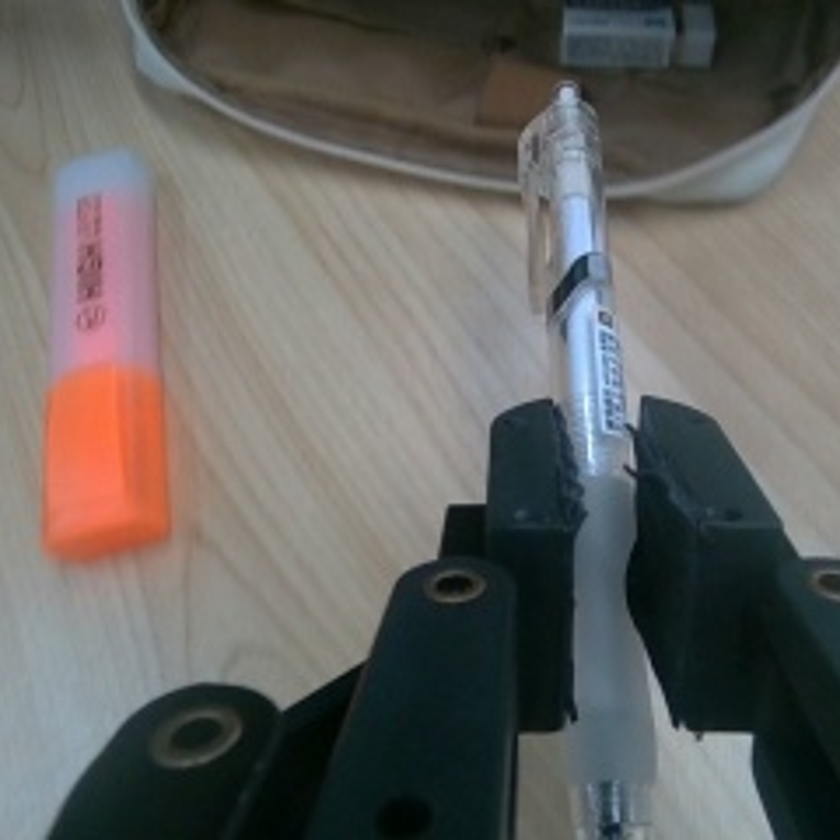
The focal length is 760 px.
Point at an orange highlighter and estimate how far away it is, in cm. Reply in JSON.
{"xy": [106, 509], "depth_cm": 15.6}
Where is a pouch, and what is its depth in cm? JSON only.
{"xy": [390, 82], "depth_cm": 22.4}
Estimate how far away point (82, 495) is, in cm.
15.8
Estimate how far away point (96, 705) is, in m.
0.148
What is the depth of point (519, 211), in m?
0.205
